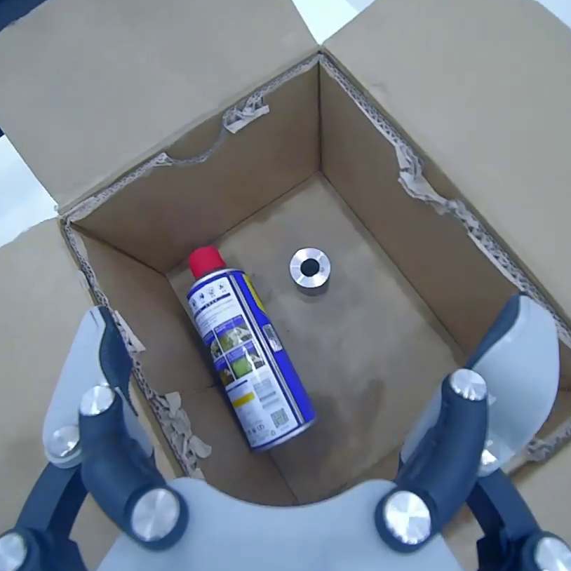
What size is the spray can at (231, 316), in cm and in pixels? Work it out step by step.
Actual size ≈ 19.3 cm
Edges: (200, 247), (287, 439)
Size in the image = √((287 - 200)² + (439 - 247)²) = 211 px
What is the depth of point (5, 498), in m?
0.185
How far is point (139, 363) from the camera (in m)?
0.211
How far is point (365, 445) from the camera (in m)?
0.320
